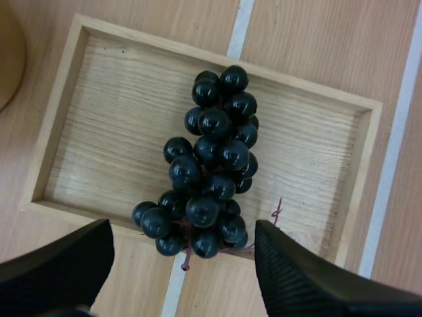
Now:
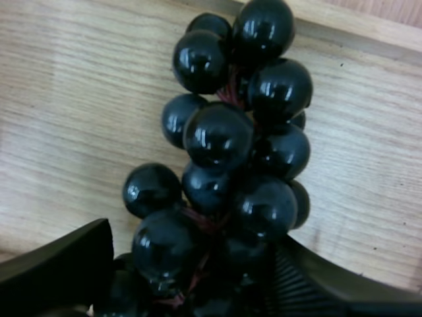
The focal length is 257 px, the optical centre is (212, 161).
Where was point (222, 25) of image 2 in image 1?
[214, 76]
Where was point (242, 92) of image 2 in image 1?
[225, 107]
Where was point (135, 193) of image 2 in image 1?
[170, 149]
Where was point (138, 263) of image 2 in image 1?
[174, 178]
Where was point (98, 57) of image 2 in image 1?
[144, 90]
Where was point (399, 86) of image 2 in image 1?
[307, 109]
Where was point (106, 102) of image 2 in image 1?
[147, 114]
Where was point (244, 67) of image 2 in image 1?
[224, 94]
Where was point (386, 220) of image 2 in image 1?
[308, 185]
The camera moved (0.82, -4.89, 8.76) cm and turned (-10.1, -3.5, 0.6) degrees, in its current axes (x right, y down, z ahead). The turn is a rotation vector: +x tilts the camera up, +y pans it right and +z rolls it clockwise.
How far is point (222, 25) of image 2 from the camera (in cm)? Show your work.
Match in image 1: (214, 76)
Lens distortion: small
Without the rotation = (214, 76) rotated by (10.1, 3.5, -0.6) degrees = (229, 22)
Disparity in x = 229 - 222 = 7 px, too small to triangulate
Depth by eye ≈ 9.0 cm
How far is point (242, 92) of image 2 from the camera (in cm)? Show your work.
Match in image 1: (225, 107)
Lens distortion: small
Without the rotation = (225, 107) rotated by (10.1, 3.5, -0.6) degrees = (241, 57)
Disparity in y = 57 - 92 = -35 px
Pixels from centre = 57 - 161 = -104 px
Depth = (focal length · move down - pixels from centre · move ahead) / disparity = (257 · (-4.89) - (-104) · 8.76) / (-35) = (-1256.73 - (-911.04)) / (-35) = -345.69 / (-35) = 9.9 cm
